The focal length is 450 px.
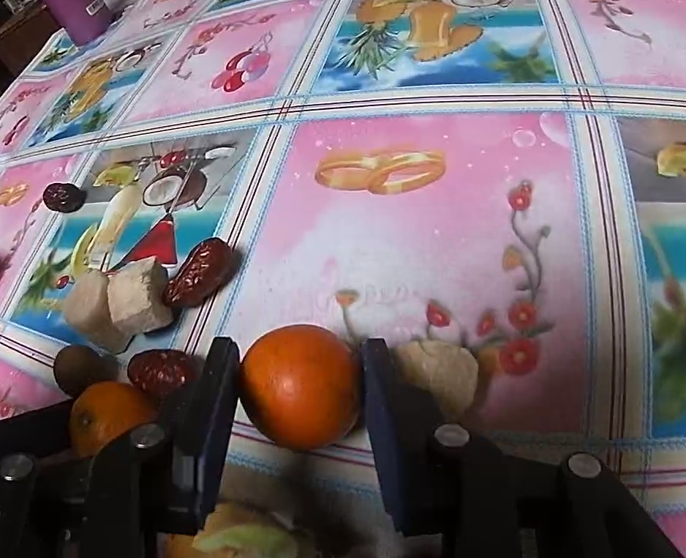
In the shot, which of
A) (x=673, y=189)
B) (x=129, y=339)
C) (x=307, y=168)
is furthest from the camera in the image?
(x=307, y=168)

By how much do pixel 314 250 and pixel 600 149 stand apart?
0.119m

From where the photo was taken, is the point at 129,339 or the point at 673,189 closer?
the point at 673,189

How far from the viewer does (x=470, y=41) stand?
0.674ft

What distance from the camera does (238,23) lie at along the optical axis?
0.295 metres

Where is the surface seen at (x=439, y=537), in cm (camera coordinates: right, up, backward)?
(2.7, -7.0, -10.5)

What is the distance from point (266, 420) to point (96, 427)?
60 millimetres

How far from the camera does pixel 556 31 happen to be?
0.631 ft

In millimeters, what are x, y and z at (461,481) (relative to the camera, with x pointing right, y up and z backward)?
(21, -35, -71)

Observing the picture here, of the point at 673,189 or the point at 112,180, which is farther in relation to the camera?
the point at 112,180

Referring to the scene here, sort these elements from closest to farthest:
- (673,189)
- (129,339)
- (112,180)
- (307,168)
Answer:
1. (673,189)
2. (129,339)
3. (307,168)
4. (112,180)

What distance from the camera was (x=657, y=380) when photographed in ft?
0.350

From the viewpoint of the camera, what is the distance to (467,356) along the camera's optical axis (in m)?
0.116

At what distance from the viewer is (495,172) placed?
0.160 metres

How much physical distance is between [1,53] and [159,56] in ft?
5.176

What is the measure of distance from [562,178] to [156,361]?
157 millimetres

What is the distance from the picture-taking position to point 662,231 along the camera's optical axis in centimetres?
12.7

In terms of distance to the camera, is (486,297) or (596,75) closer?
(486,297)

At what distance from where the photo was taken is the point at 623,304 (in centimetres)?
12.1

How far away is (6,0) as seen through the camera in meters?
1.122

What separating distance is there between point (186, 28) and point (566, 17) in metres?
0.300

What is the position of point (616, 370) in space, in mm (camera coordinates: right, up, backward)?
(80, -28, -113)

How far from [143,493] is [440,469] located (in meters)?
0.053
